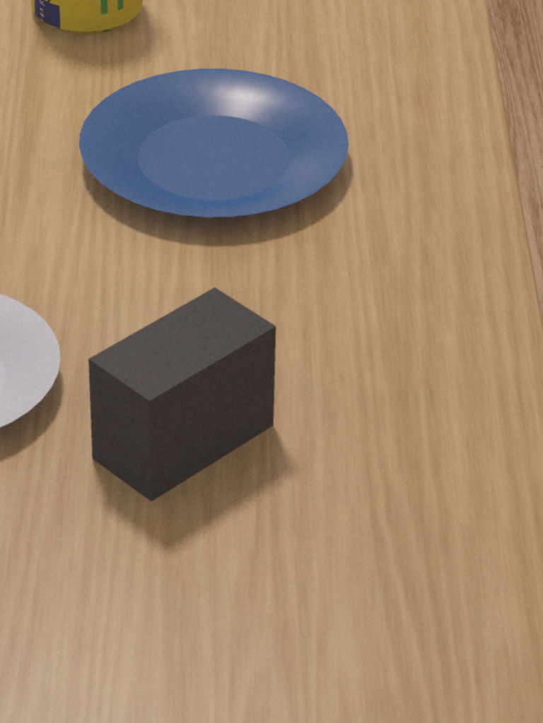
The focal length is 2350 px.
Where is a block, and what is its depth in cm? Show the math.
Position in the image: (182, 392)
Edge pixels: (92, 447), (275, 333)
Apparent span = sqrt((275 - 92)**2 + (447 - 333)**2) = 216 px
True span ~ 12.7 cm
Distance from the camera = focal length * true span / apparent span = 2350 * 12.7 / 216 = 138.2 cm
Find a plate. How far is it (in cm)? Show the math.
Position in the image: (213, 142)
Edge pixels: (79, 142), (348, 142)
Apparent span = 348 - 79 = 269 px
True span ~ 18.5 cm
Distance from the camera = focal length * true span / apparent span = 2350 * 18.5 / 269 = 161.6 cm
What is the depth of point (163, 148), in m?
1.639
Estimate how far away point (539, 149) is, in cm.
281.8
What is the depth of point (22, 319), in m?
1.466
